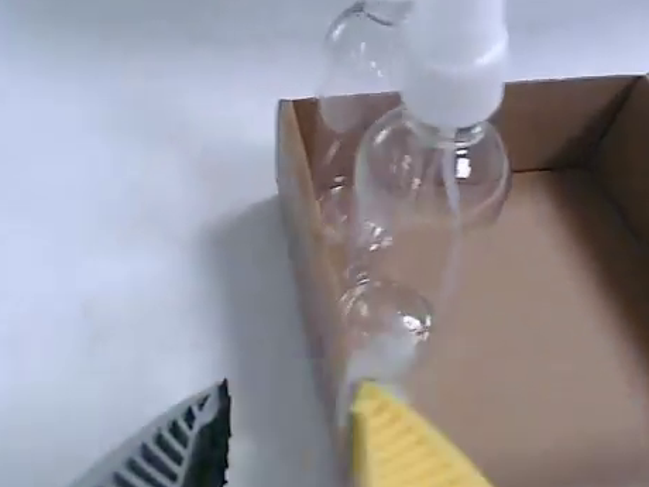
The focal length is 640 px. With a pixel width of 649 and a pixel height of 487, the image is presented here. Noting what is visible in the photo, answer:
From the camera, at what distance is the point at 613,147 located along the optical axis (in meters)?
0.304

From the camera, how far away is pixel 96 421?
0.726 feet

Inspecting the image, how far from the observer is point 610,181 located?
0.307 metres

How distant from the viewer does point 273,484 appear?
0.699ft

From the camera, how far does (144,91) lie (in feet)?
1.107

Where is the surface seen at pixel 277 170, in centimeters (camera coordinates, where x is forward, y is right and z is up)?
(29.3, -2.2, 3.4)

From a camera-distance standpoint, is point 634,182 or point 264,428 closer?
point 264,428

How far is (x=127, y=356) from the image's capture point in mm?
237

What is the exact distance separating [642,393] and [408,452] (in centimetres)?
18.8

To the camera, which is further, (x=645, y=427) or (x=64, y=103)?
(x=64, y=103)

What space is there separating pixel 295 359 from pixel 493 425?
3.01 inches

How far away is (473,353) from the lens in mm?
254

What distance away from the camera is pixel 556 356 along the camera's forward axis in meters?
0.255

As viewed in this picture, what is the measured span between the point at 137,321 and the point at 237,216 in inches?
2.59

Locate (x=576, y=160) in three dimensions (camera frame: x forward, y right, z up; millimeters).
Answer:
(316, 120, 39)

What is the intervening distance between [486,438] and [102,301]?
0.156 metres

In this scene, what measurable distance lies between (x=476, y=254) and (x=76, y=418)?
0.176 metres

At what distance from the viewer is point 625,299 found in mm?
275

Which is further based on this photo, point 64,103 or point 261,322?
point 64,103

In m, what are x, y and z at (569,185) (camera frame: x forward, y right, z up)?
(0.312, 0.115, 0.027)

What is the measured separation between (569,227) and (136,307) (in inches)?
7.62
